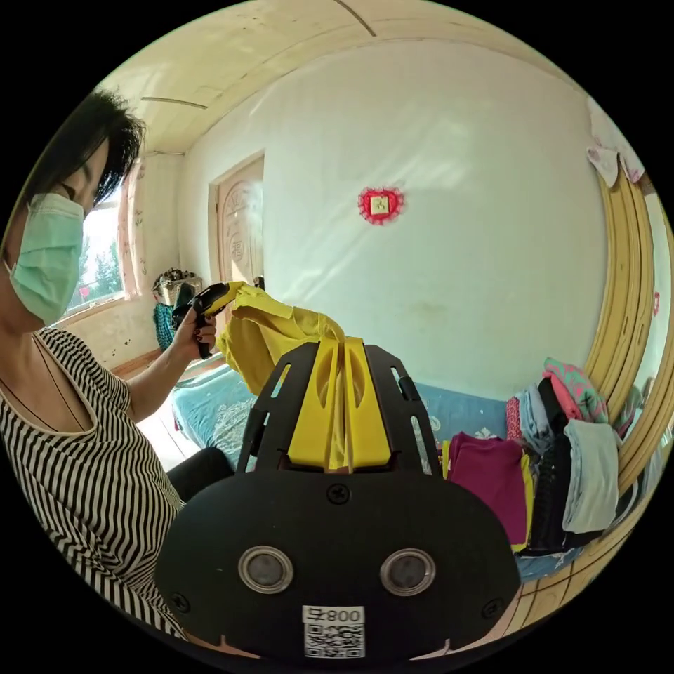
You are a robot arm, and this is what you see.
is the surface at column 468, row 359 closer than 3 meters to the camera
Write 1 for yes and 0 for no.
1
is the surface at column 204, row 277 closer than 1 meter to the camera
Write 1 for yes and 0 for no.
0
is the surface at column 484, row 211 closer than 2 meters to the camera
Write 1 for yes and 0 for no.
1
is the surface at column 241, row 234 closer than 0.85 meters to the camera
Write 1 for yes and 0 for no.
0
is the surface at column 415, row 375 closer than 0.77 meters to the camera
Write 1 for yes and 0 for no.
0
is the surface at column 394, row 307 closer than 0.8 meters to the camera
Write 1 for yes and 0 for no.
0
